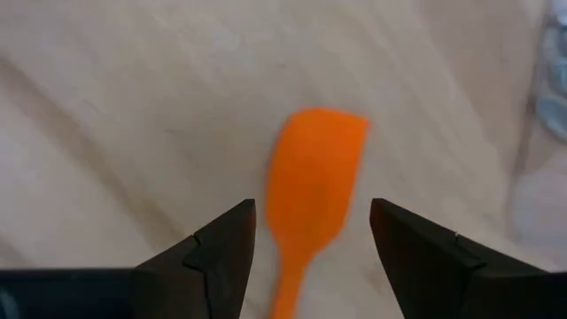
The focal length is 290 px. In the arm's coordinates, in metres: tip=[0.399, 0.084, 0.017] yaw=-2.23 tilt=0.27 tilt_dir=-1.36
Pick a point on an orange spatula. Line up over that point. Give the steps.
Orange spatula: pixel (312, 177)
Going straight down, the gripper lands at: (300, 195)
Offset right in the image ≈ 0.005 m
Offset up in the image ≈ 0.008 m
Image right, in the arm's axes = (cos(yaw), sin(yaw)) = (cos(-2.23), sin(-2.23)) = (-0.612, -0.790)
Image up, in the arm's axes = (-sin(yaw), cos(yaw)) = (0.790, -0.612)
Move = offset right · image right + offset up · image up = 0.005 · (-0.612, -0.790) + 0.008 · (0.790, -0.612) = (0.003, -0.009) m
Goal = tip + move = (0.399, 0.084) + (0.003, -0.009) = (0.402, 0.075) m
Distance to move = √(0.003² + (-0.009)²) = 0.009 m
Already lined up (within 0.02 m)? 0.009 < 0.02, so yes
